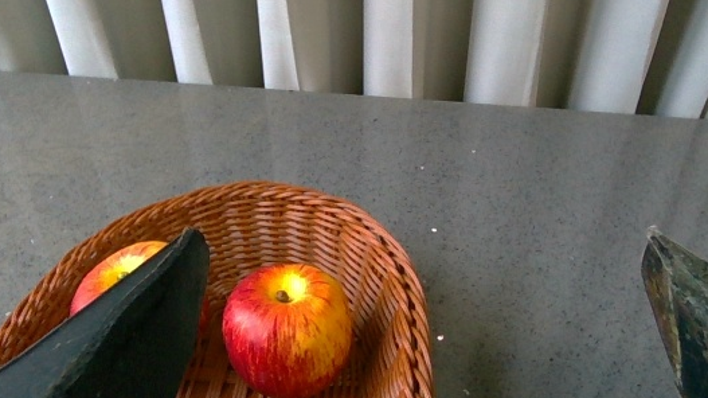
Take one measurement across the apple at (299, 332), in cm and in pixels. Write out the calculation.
Real span ≈ 7.4 cm
Edges: (222, 332), (354, 332)
Apparent span = 354 - 222 = 132 px
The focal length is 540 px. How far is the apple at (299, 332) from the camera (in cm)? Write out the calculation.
Distance from the camera = focal length * real span / apparent span = 540 * 7.4 / 132 = 30.3 cm
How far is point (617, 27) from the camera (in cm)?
61.8
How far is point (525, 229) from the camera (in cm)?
47.9
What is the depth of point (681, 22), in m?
0.627
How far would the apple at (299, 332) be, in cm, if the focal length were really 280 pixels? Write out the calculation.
Distance from the camera = focal length * real span / apparent span = 280 * 7.4 / 132 = 15.7 cm
